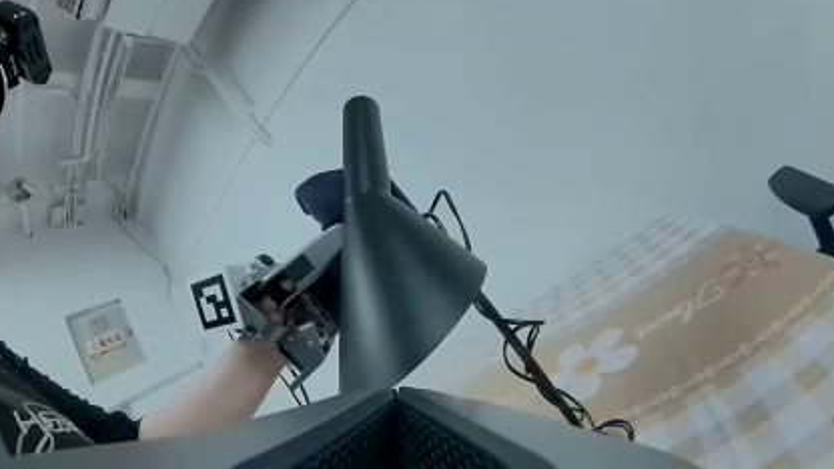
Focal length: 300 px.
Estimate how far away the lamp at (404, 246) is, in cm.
22.2
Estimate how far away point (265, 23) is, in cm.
134.6
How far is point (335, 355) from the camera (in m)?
1.489
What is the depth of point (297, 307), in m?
0.309
